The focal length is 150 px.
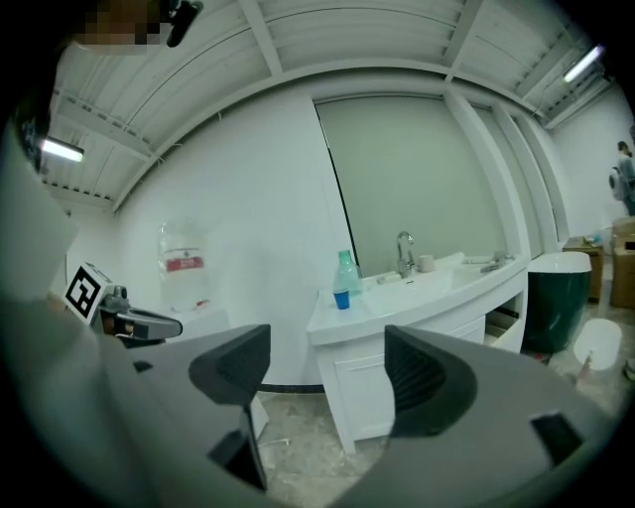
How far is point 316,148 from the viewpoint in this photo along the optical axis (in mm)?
970

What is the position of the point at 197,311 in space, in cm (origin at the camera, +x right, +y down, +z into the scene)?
(-60.4, 29.4, 58.8)

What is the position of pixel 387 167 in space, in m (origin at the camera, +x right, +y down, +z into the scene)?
(0.550, -0.693, 1.072)

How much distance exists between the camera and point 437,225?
100.4cm

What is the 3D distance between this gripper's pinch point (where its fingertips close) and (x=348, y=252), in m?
0.697

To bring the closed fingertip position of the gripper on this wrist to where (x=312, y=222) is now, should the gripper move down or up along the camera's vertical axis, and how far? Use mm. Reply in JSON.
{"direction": "up", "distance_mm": 239}

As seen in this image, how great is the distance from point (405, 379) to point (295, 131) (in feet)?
4.656

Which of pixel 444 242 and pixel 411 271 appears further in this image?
pixel 444 242

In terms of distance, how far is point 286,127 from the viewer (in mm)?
1015

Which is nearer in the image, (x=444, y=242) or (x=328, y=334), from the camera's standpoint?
(x=328, y=334)

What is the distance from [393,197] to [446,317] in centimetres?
93.4

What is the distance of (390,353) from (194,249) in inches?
35.16

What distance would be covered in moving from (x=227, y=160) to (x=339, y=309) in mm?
1451

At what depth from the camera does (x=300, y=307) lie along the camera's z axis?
0.928 m

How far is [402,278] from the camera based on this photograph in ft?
2.606

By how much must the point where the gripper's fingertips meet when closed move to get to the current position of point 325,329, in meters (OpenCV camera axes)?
(0.023, 0.167, 0.285)

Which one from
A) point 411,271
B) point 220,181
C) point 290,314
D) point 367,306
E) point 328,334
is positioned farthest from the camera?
point 220,181

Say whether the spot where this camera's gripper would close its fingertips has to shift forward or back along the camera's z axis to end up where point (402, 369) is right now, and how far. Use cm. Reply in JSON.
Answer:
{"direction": "back", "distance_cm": 4.7}

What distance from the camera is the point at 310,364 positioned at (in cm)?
90.4

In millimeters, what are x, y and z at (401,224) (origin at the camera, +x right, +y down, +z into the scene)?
(608, -202, 1034)

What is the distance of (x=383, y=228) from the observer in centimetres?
104.5

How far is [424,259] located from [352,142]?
110.0 centimetres

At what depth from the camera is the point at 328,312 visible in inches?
22.61

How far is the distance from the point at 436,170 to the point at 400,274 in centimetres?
103.8

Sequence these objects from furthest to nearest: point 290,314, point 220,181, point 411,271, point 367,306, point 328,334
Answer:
point 220,181 > point 290,314 > point 411,271 > point 367,306 > point 328,334

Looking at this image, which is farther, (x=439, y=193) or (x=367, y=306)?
(x=439, y=193)

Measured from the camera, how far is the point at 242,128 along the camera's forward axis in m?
1.074
